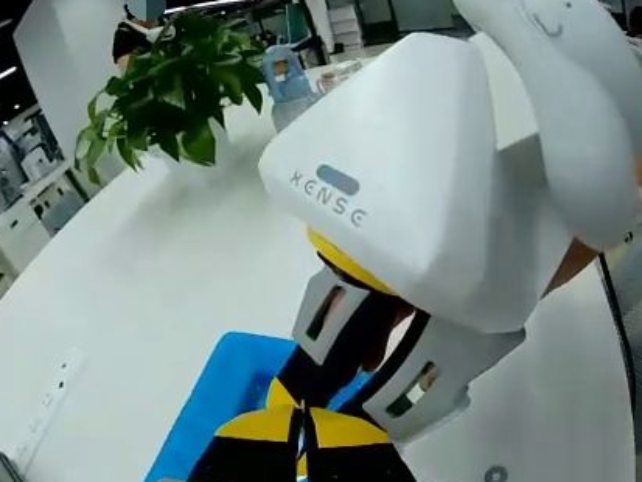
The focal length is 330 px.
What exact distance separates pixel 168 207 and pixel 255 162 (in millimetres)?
197

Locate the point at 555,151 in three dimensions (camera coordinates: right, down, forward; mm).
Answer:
(34, -13, 37)

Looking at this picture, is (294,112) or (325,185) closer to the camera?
(325,185)

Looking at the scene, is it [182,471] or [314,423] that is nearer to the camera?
[314,423]

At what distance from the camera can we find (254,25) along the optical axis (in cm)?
475.6

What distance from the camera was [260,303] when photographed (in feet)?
1.10

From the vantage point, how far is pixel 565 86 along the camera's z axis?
0.03 m

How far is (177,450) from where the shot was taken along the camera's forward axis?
177 mm

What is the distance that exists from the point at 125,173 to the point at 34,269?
0.46 meters

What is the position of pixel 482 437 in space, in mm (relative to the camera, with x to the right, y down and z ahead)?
(113, 134, 176)

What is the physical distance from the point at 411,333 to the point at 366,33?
6354 mm

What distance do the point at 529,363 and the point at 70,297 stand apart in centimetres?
64.4

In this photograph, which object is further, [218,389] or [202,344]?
[202,344]

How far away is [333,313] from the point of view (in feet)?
0.44

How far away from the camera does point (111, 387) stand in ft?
0.92

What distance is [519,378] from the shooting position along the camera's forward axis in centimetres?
20.0

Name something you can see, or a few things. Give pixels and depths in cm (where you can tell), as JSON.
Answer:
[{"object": "blue container", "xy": [202, 414], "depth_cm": 20.4}, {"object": "small grey box", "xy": [3, 478]}]

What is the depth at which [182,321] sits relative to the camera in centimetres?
34.0
